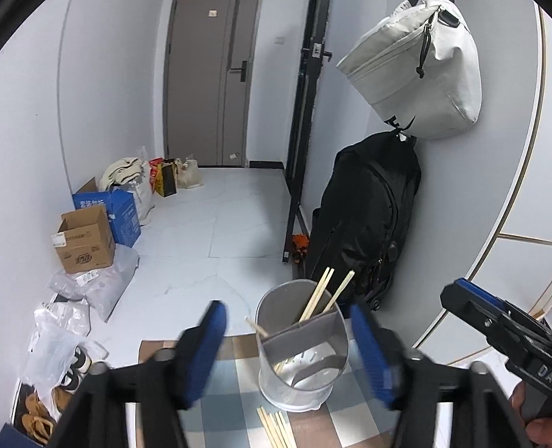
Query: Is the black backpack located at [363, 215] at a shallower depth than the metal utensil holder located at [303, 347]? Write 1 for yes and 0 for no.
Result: 0
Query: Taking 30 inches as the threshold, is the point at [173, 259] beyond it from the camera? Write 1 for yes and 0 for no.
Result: 1
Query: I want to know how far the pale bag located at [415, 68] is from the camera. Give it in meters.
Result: 0.240 meters
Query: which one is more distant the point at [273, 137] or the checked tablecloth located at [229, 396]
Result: the point at [273, 137]
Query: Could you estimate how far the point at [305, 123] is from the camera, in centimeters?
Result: 85.4 centimeters
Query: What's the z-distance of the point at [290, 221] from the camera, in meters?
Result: 1.099 meters
